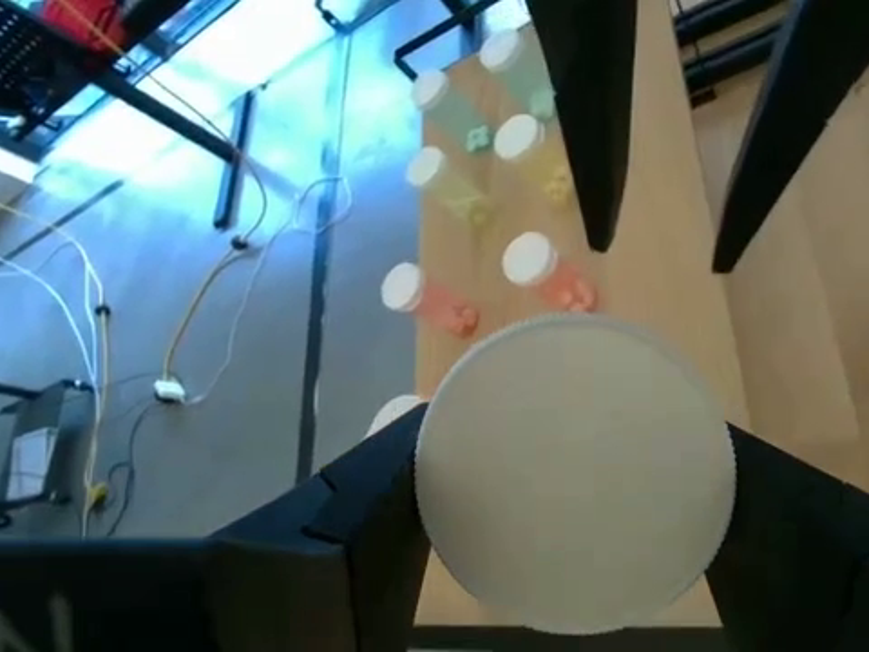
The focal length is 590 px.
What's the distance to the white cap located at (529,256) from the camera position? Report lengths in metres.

Approximately 0.289 metres.

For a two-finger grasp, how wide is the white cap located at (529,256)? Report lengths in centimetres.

Approximately 2.7 centimetres.

